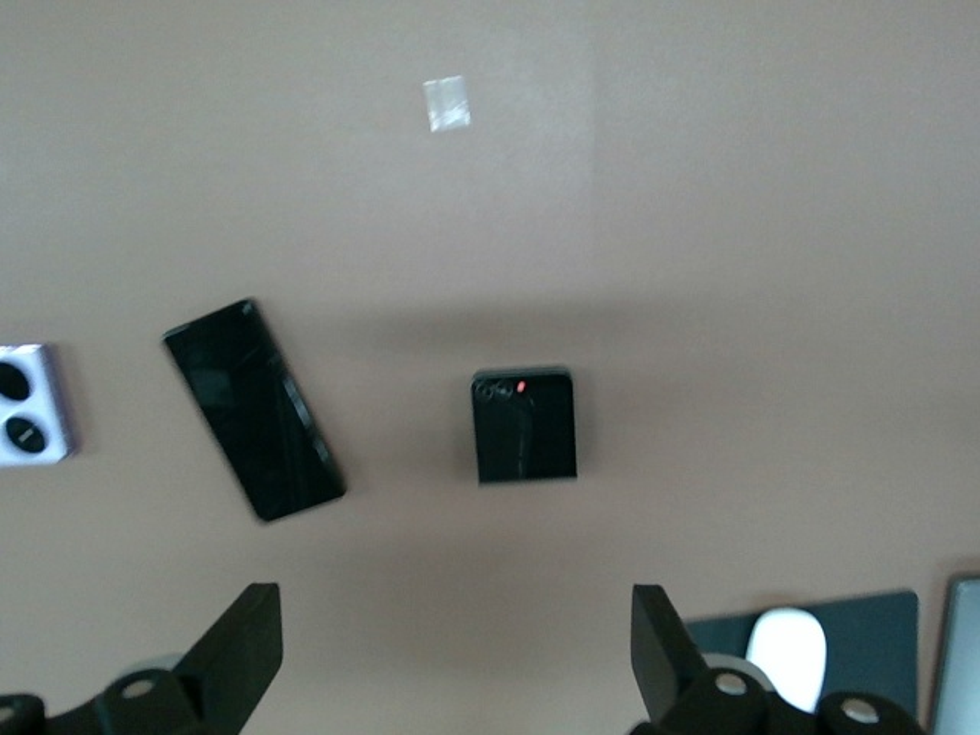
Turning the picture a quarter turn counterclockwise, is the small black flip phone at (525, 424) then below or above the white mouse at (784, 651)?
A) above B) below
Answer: B)
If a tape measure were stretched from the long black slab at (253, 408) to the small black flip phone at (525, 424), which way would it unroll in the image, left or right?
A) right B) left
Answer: A)
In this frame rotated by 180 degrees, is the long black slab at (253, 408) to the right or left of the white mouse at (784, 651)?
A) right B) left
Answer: A)
